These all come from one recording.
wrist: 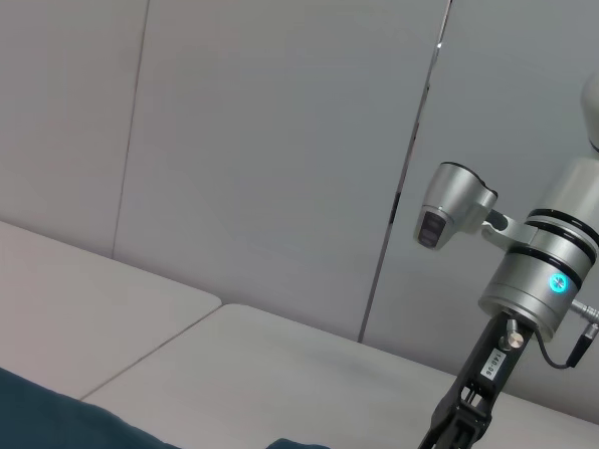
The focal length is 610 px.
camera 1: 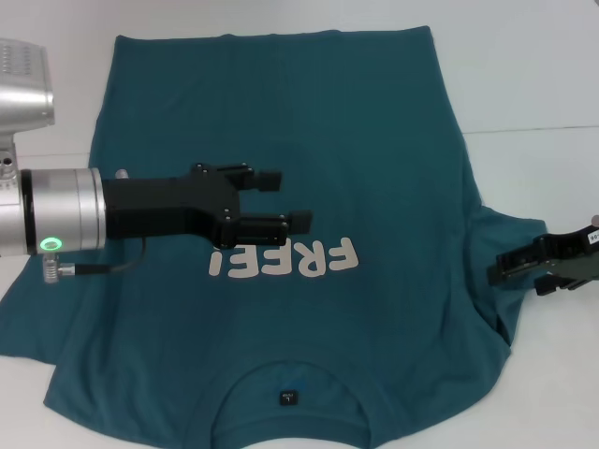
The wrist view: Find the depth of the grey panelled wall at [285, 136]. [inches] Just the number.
31.6
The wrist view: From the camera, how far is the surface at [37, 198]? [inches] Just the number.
36.6
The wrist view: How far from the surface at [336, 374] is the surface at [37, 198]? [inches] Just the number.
21.1
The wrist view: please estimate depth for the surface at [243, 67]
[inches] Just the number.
31.6
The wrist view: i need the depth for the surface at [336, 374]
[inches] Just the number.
27.6
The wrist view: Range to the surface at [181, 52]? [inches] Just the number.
32.4
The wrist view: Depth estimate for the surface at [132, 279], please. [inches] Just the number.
33.6
